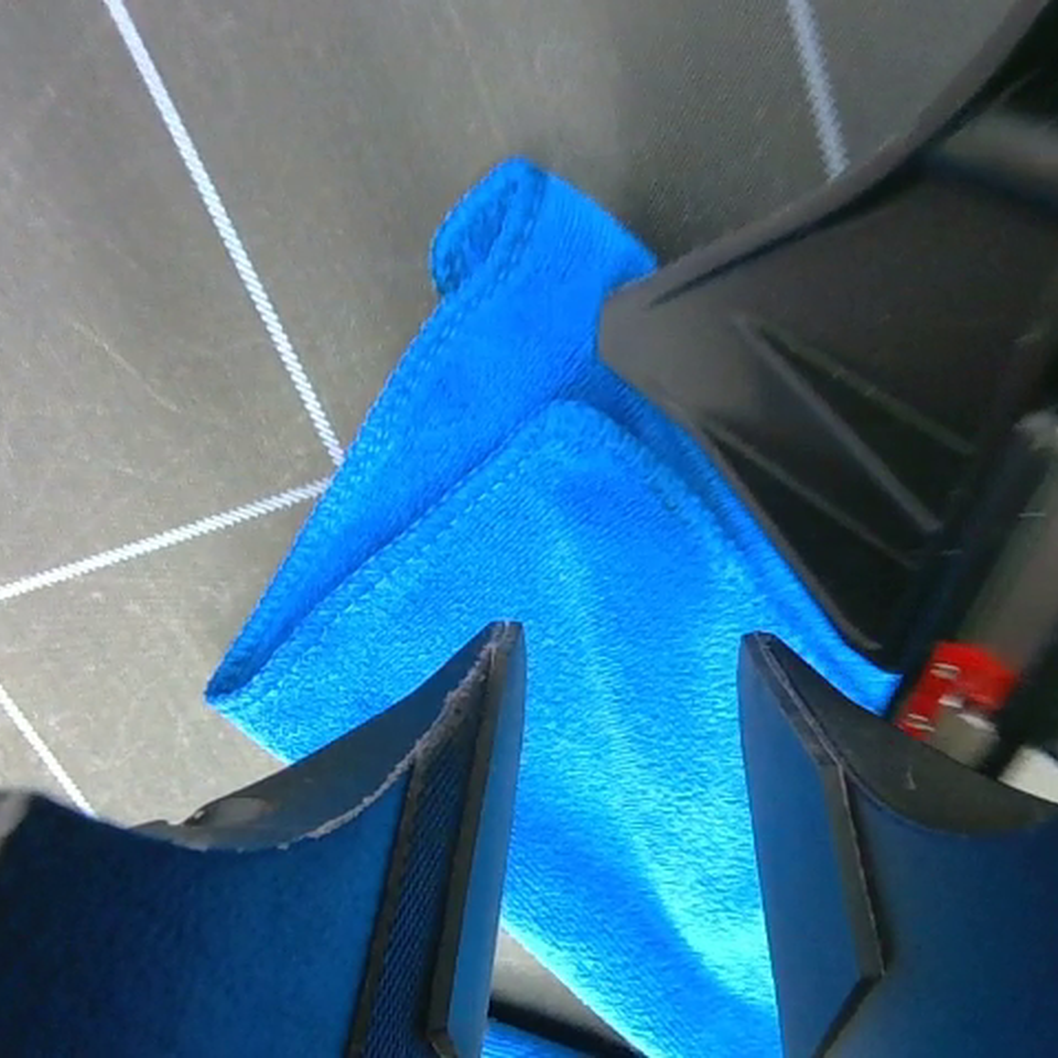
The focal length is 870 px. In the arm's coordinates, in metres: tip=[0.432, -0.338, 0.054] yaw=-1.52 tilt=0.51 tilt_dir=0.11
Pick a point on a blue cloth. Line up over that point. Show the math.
Blue cloth: pixel (512, 486)
Where the gripper would land: (636, 568)
Offset right in the image: about -0.024 m
Offset up in the image: about 0.019 m
Image right, in the arm's axes = (cos(yaw), sin(yaw)) = (cos(-1.52), sin(-1.52)) = (0.051, -0.999)
Image up, in the arm's axes = (-sin(yaw), cos(yaw)) = (0.999, 0.051)
Move = offset right * image right + offset up * image up = -0.024 * (0.051, -0.999) + 0.019 * (0.999, 0.051) = (0.018, 0.025) m
Target = tip + move = (0.432, -0.338) + (0.018, 0.025) = (0.450, -0.313) m
Length of the move = sqrt(0.018^2 + 0.025^2) = 0.031 m
Lined up before the move (within 0.02 m)? 0.031 >= 0.02, so no
